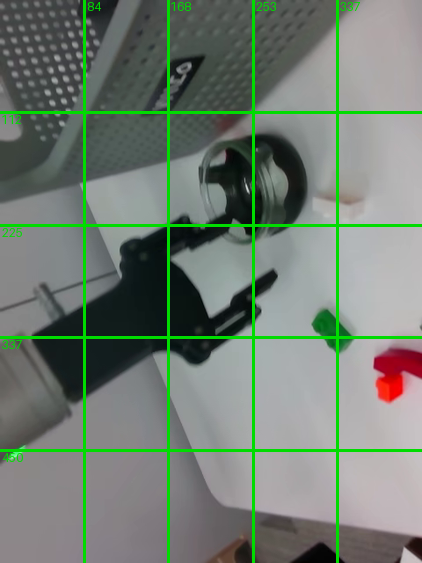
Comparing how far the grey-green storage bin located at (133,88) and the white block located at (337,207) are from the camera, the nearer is the grey-green storage bin.
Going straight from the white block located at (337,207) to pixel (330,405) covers 18 centimetres.
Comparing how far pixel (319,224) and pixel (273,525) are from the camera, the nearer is pixel (319,224).
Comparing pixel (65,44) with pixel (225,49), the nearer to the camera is pixel (225,49).
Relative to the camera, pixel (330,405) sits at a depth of 44 centimetres.
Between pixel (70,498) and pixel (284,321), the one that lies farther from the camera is pixel (70,498).
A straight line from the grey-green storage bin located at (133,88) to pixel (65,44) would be 22 centimetres long.
